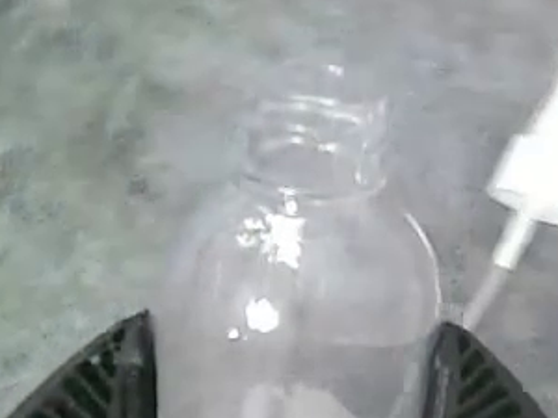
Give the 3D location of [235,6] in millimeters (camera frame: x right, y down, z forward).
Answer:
(-12, -55, 230)

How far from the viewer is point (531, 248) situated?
9.42 inches

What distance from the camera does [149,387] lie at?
124 mm

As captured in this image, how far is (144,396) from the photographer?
12.2 cm

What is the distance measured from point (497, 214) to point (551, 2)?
0.206 feet

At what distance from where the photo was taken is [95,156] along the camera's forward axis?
22.5 centimetres

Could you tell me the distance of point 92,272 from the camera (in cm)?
22.5

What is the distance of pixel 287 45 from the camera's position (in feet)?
0.76

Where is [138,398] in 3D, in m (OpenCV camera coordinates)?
(-0.020, 0.027, 0.120)

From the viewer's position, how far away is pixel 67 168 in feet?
0.74

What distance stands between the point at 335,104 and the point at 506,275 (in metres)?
0.07

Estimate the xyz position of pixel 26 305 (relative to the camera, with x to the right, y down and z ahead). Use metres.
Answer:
(-0.066, 0.026, 0.223)

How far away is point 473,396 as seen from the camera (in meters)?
0.12

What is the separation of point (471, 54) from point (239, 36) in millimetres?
66

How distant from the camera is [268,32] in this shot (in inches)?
9.08

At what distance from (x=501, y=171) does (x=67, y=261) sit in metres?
0.12

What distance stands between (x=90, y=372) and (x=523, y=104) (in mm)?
163

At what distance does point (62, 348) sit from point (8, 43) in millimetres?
82
